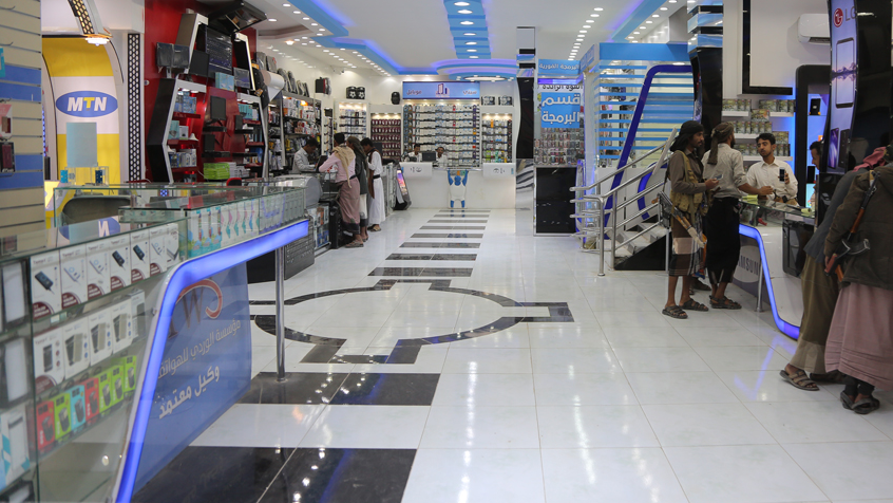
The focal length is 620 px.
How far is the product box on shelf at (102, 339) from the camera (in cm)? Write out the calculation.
Edges: (100, 309), (102, 360)
True size ≈ 15.0 cm
Apparent size = √((102 - 100)² + (360 - 309)²) = 51 px
Distance = focal length · true size / apparent size = 620 · 15.0 / 51 = 182.4 cm
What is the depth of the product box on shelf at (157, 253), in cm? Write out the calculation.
Edges: (156, 226), (158, 273)
True size ≈ 16.3 cm
Apparent size = √((158 - 156)² + (273 - 226)²) = 47 px
Distance = focal length · true size / apparent size = 620 · 16.3 / 47 = 215.0 cm
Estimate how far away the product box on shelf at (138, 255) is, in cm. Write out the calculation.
Edges: (139, 230), (140, 280)
True size ≈ 16.4 cm
Apparent size = √((140 - 139)² + (280 - 230)²) = 50 px
Distance = focal length · true size / apparent size = 620 · 16.4 / 50 = 203.4 cm
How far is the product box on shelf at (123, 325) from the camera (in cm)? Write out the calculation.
Edges: (121, 300), (123, 348)
True size ≈ 14.9 cm
Apparent size = √((123 - 121)² + (348 - 300)²) = 48 px
Distance = focal length · true size / apparent size = 620 · 14.9 / 48 = 192.5 cm
